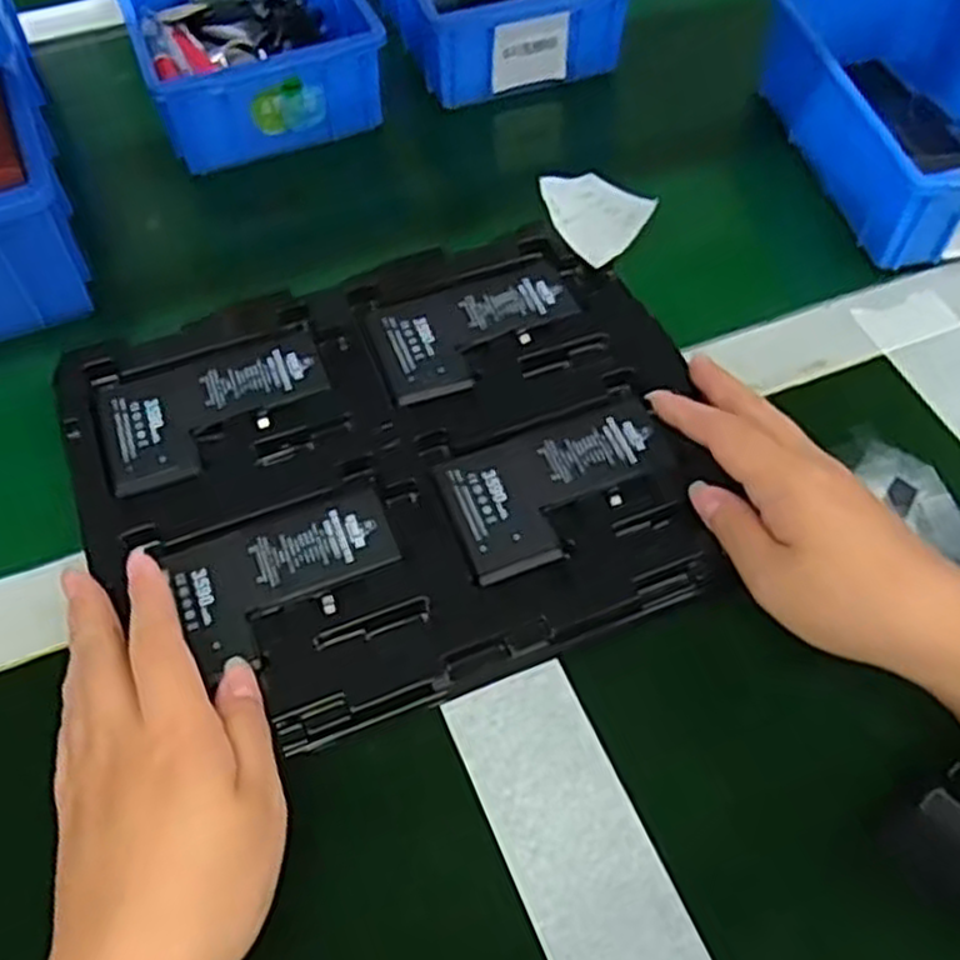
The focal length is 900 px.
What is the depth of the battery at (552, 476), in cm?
39.0
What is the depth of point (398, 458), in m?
0.390
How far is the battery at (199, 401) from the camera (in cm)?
41.1
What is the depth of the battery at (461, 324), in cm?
43.7
